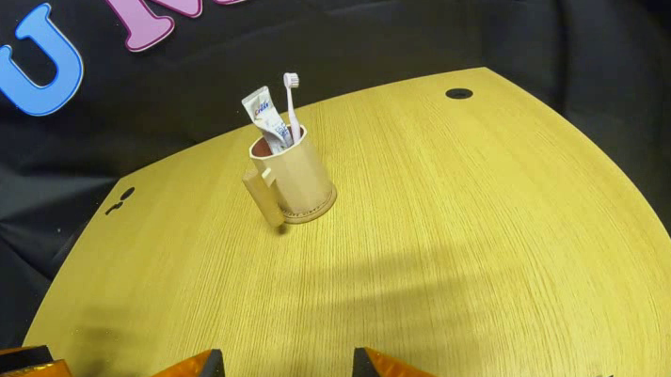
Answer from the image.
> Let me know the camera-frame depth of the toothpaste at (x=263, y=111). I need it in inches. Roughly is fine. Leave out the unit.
14
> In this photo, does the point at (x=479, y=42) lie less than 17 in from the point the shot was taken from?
No
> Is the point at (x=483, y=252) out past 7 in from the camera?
Yes
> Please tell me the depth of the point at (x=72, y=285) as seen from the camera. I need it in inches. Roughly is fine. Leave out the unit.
18
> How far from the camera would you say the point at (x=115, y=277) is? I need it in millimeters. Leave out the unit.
417
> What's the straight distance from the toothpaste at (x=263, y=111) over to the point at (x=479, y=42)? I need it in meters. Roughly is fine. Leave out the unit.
0.55
